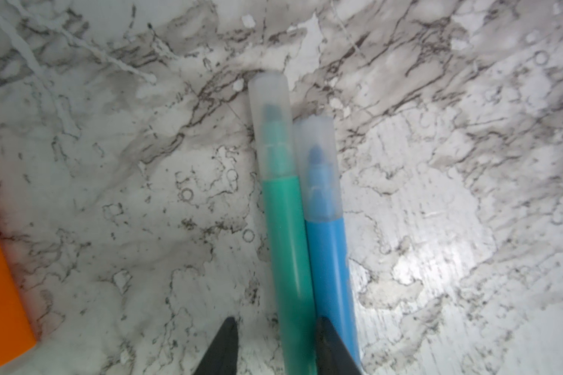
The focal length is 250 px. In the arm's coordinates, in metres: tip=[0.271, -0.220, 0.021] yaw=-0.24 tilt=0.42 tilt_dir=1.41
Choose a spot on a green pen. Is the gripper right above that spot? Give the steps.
Green pen: at (289, 254)
Where the gripper would land: (274, 321)
Error right in the image: about 0.006 m
Error up in the image: about 0.026 m
Image right, in the arm's axes = (cos(yaw), sin(yaw)) = (cos(-0.24), sin(-0.24)) = (0.971, -0.238)
Image up, in the arm's axes = (-sin(yaw), cos(yaw)) = (0.238, 0.971)
Move = error right * image right + error up * image up = 0.006 * (0.971, -0.238) + 0.026 * (0.238, 0.971) = (0.012, 0.024) m
Target = tip + move = (0.271, -0.220) + (0.012, 0.024) = (0.283, -0.196) m
Distance to move = sqrt(0.012^2 + 0.024^2) = 0.027 m
Lined up (within 0.02 m)? 0.027 >= 0.02, so no
